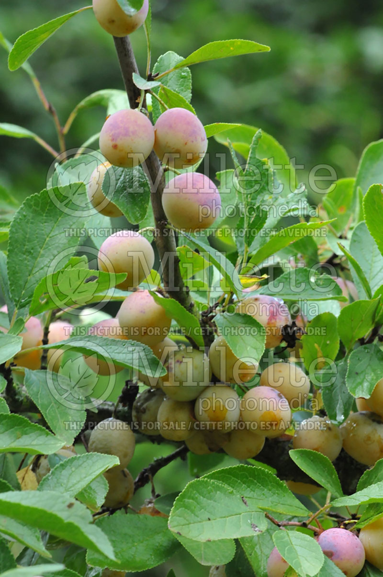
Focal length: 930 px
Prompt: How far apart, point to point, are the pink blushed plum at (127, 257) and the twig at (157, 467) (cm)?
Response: roughly 14.5 cm

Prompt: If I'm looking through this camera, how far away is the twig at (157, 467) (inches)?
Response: About 21.8 in.

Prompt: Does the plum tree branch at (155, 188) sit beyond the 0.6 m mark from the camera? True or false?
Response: False

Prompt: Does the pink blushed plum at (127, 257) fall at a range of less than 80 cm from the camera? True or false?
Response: True

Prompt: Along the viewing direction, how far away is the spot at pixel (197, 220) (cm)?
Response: About 46.2 cm from the camera.

